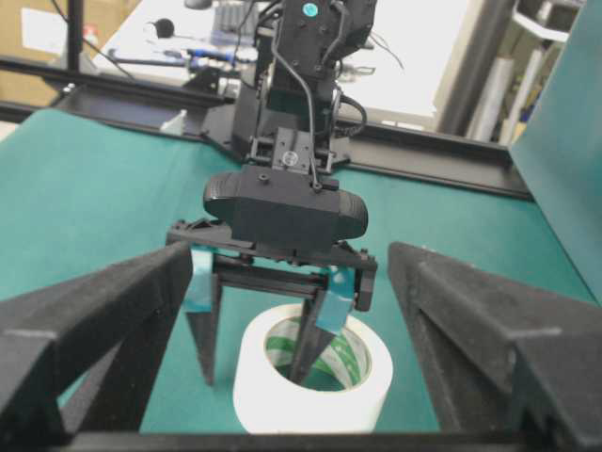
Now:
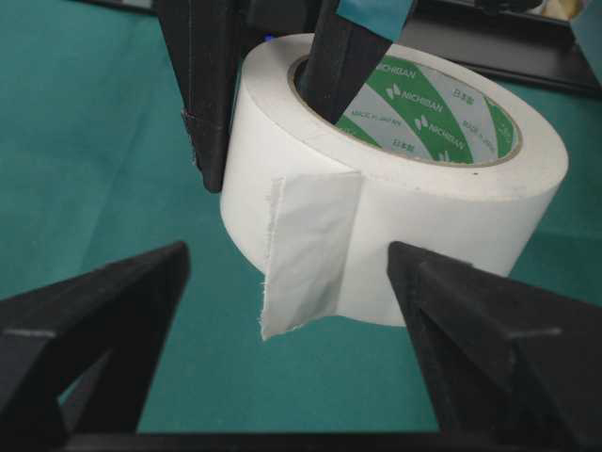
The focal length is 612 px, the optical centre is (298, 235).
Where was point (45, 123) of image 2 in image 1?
[110, 211]
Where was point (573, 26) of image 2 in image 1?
[511, 151]
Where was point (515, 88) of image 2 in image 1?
[465, 194]
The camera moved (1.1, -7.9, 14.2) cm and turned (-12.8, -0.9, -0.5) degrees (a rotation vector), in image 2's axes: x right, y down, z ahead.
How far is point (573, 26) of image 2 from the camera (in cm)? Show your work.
In image 1: (511, 151)
Lens distortion: small
Without the rotation = (511, 151) rotated by (12.8, 0.9, 0.5) degrees = (536, 6)
Disparity in x = 536 - 573 = -37 px
Pixels from centre = 536 - 298 = 238 px
Depth = (focal length · move right - pixels from centre · move ahead) / disparity = (612 · 1.1 - 238 · 14.2) / (-37) = (673.2 - 3379.6) / (-37) = -2706.4 / (-37) = 73.1 cm
